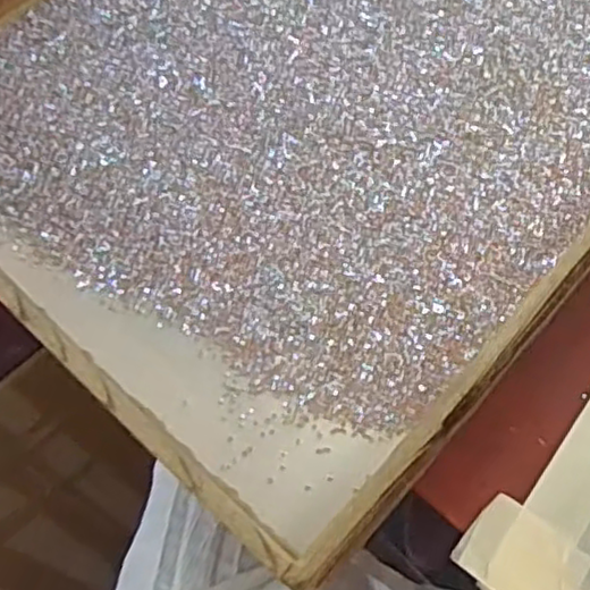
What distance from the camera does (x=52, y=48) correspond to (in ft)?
2.360

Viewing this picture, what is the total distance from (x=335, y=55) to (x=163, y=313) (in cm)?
28.1

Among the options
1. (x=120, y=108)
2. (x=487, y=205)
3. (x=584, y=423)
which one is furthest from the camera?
(x=120, y=108)

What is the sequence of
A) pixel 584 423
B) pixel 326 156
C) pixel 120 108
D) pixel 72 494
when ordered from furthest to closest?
pixel 72 494 → pixel 120 108 → pixel 326 156 → pixel 584 423

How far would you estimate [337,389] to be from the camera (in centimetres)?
50.0

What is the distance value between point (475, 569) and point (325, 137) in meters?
0.349

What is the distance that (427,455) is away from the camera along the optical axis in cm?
45.6

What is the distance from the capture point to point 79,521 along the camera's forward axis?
976mm

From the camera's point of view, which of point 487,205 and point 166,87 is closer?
point 487,205

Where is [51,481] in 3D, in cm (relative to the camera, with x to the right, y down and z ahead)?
(-26.3, 20.4, 90.7)

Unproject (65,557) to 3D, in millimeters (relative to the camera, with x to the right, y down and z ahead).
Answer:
(-272, 317, 1002)

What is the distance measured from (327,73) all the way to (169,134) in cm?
14.6

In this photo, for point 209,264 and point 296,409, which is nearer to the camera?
point 296,409

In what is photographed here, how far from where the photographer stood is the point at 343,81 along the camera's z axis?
2.114ft

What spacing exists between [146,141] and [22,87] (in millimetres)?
140

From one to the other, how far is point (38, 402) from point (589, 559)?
582mm

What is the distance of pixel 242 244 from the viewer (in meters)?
0.575

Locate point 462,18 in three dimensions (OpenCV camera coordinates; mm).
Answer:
(155, -256, 657)

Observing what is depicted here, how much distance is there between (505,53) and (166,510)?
1.517 feet

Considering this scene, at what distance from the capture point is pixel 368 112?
0.619 m

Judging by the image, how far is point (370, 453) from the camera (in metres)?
0.477

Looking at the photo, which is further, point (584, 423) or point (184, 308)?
point (184, 308)

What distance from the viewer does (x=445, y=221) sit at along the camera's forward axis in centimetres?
54.8
